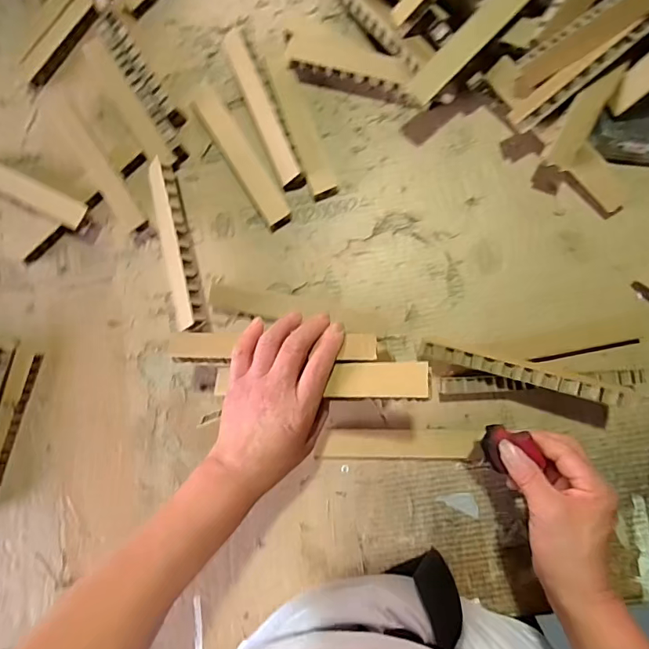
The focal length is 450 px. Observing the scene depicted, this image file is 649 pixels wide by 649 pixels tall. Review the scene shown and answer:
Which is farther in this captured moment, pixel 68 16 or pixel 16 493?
pixel 68 16

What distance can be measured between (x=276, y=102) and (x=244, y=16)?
0.153m

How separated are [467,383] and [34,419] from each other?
1.659 ft

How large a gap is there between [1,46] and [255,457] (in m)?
0.677

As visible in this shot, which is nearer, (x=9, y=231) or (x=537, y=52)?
(x=537, y=52)

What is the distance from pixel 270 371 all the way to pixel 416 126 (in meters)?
0.345

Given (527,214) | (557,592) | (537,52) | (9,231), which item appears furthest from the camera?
(9,231)

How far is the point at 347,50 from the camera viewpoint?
1.736 feet

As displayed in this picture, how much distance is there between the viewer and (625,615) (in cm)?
33.3

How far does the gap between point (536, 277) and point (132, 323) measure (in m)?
0.472

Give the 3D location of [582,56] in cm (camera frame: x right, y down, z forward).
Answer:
(24.7, -25.6, 43.0)

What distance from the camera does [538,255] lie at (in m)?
0.500

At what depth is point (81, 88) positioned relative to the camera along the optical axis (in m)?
0.574

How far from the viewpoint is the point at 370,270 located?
51.6 cm

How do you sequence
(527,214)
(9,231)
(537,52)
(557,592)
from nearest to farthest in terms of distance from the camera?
(557,592) < (537,52) < (527,214) < (9,231)

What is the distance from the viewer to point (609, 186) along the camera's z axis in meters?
0.491

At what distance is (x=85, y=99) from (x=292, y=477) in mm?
535

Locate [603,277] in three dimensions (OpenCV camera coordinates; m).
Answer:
(0.303, -0.052, 0.488)

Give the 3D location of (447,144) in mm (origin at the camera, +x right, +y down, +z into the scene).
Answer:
(142, -209, 521)

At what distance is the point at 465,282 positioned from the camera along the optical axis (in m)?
0.504

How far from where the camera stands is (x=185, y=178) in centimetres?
55.7

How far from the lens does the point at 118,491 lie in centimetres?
51.8

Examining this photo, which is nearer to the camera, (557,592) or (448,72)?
(557,592)
